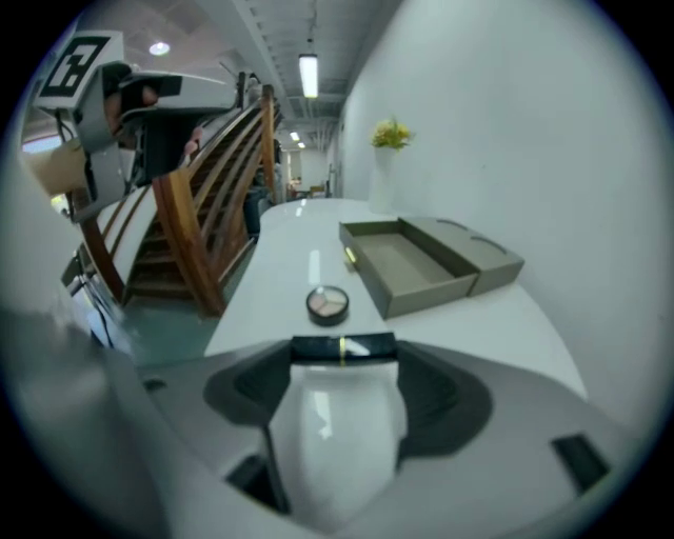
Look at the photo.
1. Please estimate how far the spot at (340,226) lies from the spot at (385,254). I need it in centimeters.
Around 11.1 centimeters
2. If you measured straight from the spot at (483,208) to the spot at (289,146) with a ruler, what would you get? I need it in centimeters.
Around 536.7 centimeters
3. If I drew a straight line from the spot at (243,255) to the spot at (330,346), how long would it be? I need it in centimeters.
Around 204.9 centimeters
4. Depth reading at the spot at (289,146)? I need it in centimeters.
Around 395.7 centimeters
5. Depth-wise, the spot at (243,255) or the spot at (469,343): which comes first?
The spot at (469,343)
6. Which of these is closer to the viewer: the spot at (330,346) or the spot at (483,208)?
The spot at (330,346)
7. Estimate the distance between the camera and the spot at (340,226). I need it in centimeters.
Around 32.9 centimeters
